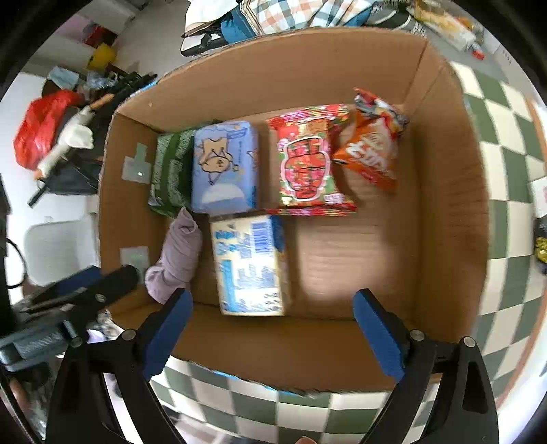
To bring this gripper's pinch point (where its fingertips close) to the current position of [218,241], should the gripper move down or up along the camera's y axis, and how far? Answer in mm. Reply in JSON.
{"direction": "up", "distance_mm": 28}

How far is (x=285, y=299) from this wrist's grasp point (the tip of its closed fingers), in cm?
6.9

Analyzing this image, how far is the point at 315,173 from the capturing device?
0.18 metres

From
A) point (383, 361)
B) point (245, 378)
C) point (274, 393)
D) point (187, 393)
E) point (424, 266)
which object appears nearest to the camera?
point (383, 361)

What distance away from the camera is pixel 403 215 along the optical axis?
0.18 m

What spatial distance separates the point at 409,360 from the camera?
55mm

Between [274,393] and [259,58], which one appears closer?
[259,58]

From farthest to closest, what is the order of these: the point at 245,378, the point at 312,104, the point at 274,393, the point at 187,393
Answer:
the point at 187,393 → the point at 274,393 → the point at 312,104 → the point at 245,378

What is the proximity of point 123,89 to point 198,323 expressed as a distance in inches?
69.08

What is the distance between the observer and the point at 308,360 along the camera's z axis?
0.14 meters

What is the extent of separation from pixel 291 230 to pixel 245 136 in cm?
10.7

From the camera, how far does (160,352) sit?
72 mm

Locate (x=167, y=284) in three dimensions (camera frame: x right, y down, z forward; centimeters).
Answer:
(-11.8, 5.9, 21.3)

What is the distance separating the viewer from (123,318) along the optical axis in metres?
0.18

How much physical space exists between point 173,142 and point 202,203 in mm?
83

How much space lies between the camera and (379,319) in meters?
0.08

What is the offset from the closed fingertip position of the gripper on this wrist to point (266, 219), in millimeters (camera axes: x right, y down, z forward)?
(-5, -48, 55)

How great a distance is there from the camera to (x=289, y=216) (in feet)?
0.70

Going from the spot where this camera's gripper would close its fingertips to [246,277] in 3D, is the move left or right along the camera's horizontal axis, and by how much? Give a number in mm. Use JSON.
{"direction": "left", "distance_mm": 23}

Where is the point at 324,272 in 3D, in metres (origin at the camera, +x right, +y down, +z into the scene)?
(0.054, 0.041, 0.207)

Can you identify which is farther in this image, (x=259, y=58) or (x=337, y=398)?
(x=337, y=398)

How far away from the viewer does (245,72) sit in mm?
149

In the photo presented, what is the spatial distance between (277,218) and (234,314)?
101mm

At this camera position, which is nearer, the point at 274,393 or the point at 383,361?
the point at 383,361

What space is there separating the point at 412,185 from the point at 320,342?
174 millimetres

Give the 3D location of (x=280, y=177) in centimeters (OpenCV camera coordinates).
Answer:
(0.9, -5.2, 19.5)

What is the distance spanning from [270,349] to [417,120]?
25.1 centimetres
